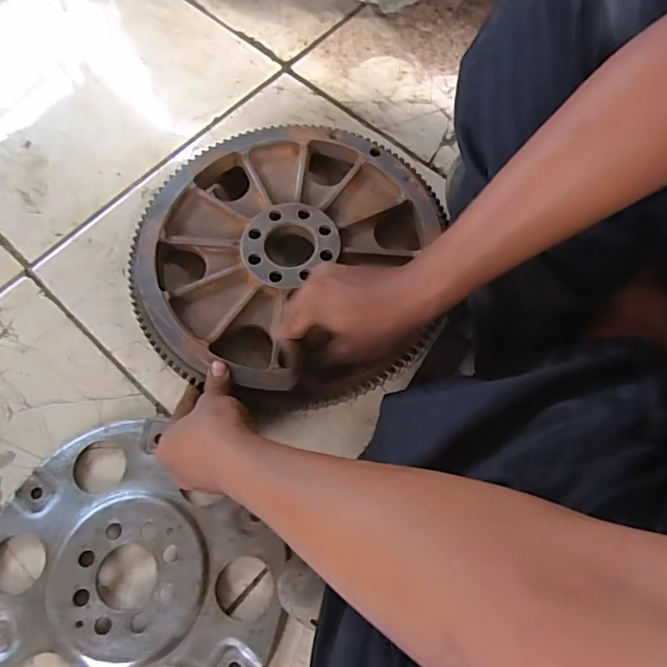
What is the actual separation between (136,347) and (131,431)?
8.9cm

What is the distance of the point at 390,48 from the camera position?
684 millimetres

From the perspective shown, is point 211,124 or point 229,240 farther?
point 211,124

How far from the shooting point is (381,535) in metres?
0.222

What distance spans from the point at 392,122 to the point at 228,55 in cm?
24.4

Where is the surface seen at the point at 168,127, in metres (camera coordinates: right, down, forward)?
(-0.205, -0.256, 0.631)

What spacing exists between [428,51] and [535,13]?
12.61 inches

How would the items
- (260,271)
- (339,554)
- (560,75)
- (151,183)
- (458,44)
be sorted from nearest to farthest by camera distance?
(339,554), (560,75), (260,271), (151,183), (458,44)

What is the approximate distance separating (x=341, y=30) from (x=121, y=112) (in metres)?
0.313

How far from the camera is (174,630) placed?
408 mm

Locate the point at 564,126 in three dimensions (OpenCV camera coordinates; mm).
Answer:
(145, -130, 320)

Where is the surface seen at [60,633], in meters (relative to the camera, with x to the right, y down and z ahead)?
(-0.219, 0.241, 0.408)

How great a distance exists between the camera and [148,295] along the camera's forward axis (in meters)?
0.485

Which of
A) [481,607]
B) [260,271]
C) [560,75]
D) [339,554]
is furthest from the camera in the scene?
[260,271]

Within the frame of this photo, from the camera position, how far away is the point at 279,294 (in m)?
0.496

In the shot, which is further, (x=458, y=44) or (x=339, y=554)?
(x=458, y=44)

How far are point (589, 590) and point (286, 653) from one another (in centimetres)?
32.1

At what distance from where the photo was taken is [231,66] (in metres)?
0.672

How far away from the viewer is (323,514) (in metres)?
0.251

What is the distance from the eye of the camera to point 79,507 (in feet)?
1.468

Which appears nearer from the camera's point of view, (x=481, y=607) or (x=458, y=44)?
(x=481, y=607)

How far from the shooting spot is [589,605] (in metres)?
0.167

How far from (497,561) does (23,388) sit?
1.567 feet
